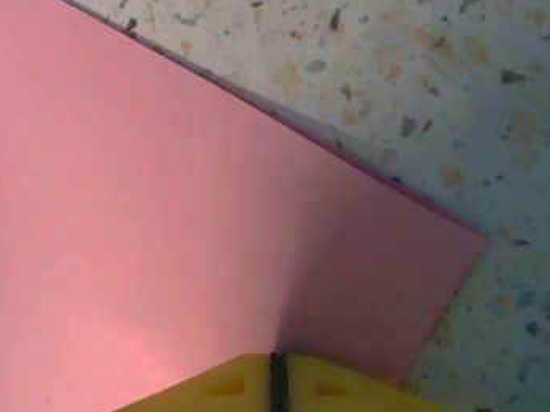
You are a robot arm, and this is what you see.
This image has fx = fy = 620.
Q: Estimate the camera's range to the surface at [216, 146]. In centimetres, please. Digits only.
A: 9.2
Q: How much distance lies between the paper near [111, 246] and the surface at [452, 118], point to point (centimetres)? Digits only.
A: 5.8
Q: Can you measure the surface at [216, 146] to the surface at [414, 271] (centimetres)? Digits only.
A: 3.3
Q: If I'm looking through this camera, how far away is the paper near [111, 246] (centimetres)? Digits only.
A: 10.3
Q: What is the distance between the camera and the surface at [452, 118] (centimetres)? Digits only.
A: 7.9
